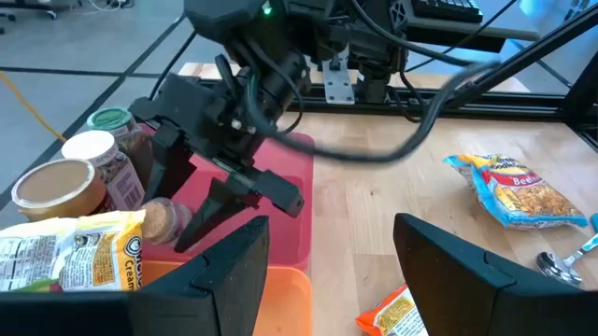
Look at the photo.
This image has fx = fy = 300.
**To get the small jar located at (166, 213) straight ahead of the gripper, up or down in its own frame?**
Down.

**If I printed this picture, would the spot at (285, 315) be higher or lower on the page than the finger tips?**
Lower.

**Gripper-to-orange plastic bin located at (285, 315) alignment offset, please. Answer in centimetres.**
Left 2.6 cm; down 17.0 cm.

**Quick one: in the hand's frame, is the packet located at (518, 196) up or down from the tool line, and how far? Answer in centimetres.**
Down 9.2 cm.

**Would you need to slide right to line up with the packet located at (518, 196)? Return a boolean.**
True

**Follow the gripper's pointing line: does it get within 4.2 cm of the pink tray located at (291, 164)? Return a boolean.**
False

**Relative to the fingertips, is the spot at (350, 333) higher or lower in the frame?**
Lower.

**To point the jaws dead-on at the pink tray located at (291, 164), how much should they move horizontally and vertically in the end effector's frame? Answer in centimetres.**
Left 2.4 cm; down 7.9 cm.

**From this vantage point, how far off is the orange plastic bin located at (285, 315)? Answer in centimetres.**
28.4 cm.

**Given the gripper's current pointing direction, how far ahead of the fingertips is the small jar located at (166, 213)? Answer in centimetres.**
12.4 cm.

